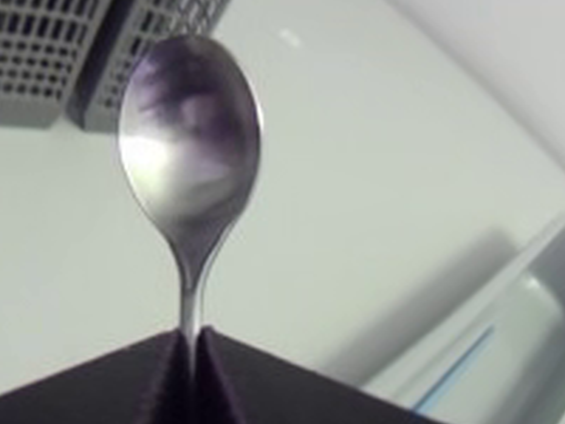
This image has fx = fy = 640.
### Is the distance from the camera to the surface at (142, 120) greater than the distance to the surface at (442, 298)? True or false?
False.

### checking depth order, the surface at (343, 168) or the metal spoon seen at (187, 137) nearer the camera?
metal spoon seen at (187, 137)

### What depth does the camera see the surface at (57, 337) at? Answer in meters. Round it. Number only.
0.25

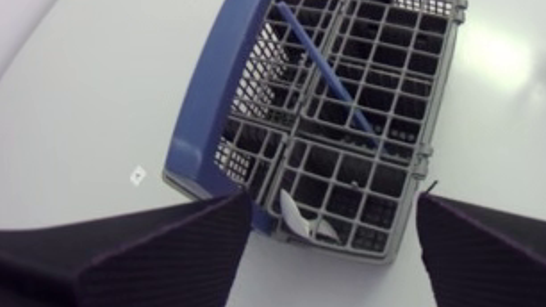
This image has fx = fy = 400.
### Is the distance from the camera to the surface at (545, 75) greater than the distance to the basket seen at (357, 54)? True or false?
True.

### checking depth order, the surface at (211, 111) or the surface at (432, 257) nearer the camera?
surface at (432, 257)

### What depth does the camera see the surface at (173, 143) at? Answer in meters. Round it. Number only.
0.15

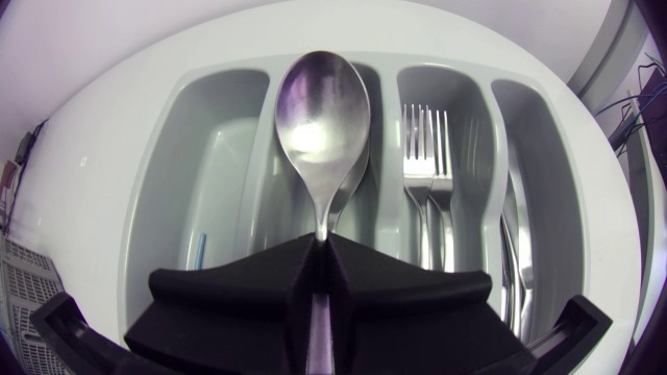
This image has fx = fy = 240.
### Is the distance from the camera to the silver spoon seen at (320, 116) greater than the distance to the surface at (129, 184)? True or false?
False.

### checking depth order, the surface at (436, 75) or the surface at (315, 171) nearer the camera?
surface at (315, 171)

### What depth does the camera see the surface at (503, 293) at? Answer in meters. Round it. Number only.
0.10

